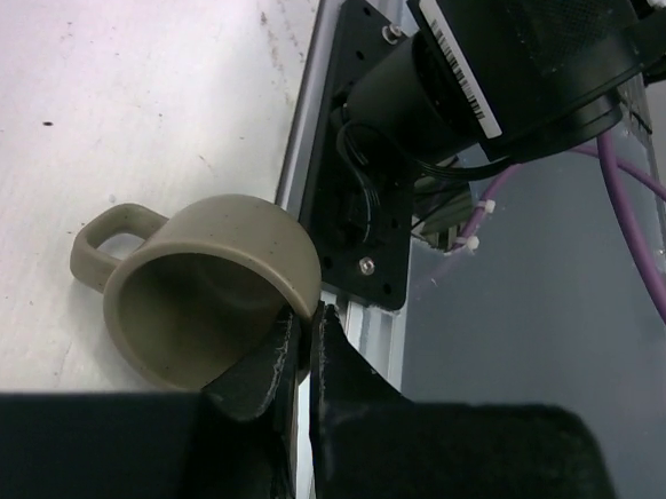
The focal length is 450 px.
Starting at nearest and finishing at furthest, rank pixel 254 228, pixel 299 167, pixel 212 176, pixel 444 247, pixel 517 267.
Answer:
1. pixel 254 228
2. pixel 212 176
3. pixel 299 167
4. pixel 444 247
5. pixel 517 267

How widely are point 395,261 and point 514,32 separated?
0.422ft

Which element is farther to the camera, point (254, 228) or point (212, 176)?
point (212, 176)

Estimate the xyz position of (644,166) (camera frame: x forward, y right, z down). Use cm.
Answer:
(64.6, 45.3, -12.0)

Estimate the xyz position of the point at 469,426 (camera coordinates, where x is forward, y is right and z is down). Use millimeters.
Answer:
(34, 11, 14)

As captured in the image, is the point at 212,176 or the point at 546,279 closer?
the point at 212,176

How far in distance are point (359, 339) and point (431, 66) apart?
132mm

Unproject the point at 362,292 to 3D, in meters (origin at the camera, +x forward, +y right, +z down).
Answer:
(0.228, 0.015, 0.022)

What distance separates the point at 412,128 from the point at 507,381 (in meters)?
0.194

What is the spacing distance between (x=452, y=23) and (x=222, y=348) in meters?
0.147

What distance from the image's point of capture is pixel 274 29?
264 millimetres

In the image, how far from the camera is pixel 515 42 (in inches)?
6.02

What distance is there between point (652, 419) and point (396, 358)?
0.361 m

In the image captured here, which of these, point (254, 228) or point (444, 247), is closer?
point (254, 228)

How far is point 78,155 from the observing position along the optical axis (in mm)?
175

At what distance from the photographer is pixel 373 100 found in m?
0.220

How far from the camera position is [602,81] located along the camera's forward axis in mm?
151

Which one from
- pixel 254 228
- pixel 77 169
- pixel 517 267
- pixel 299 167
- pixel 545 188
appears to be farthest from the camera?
pixel 545 188

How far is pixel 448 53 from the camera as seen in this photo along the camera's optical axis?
6.65 inches

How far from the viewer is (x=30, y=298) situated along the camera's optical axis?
151 mm

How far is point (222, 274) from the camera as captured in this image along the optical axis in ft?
0.570

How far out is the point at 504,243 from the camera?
1.148ft

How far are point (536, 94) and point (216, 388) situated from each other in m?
0.140
